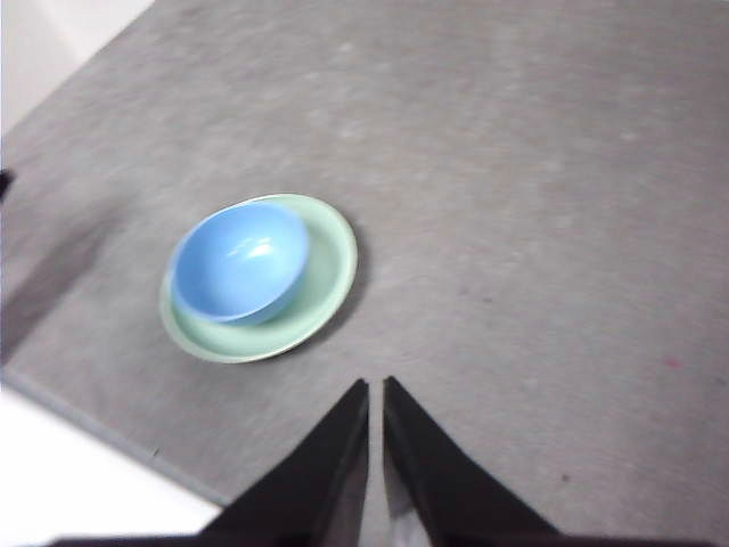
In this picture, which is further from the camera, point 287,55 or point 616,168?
point 287,55

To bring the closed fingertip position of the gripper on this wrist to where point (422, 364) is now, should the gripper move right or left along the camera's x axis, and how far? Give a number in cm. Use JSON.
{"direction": "right", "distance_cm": 4.3}

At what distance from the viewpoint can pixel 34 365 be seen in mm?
536

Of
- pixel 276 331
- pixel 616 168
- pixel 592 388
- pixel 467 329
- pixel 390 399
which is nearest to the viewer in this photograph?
pixel 390 399

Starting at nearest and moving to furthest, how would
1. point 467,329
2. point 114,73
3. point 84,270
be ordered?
point 467,329, point 84,270, point 114,73

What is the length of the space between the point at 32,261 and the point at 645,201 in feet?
2.264

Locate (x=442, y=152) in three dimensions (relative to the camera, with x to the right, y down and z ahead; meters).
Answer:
(0.081, -0.140, 0.601)

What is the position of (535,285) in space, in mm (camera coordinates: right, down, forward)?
(154, 13, 487)

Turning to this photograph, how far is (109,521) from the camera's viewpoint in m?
0.436

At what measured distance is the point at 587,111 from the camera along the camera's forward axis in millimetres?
598

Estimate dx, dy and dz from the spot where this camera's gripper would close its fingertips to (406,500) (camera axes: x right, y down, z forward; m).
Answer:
(0.005, 0.010, -0.034)

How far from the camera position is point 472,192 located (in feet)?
1.841

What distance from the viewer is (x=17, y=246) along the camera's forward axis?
634 mm

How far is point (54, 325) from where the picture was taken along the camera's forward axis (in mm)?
561

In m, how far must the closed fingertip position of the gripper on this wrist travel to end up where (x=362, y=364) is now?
0.355

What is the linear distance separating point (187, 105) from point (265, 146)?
164 mm

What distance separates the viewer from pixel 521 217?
53.3 cm

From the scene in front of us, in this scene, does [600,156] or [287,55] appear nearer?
[600,156]

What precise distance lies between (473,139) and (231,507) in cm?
58.0

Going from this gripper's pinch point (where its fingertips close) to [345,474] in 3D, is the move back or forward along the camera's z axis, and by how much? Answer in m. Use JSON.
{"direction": "back", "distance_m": 0.038}

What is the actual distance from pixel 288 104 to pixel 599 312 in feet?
1.561

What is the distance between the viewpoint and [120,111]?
2.470 feet

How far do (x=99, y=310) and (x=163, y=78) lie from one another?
0.402 m

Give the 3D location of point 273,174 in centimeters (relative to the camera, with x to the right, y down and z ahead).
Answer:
(-12.2, -11.9, 63.1)

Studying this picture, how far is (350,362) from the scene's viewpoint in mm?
477

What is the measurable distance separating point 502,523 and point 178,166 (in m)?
0.678
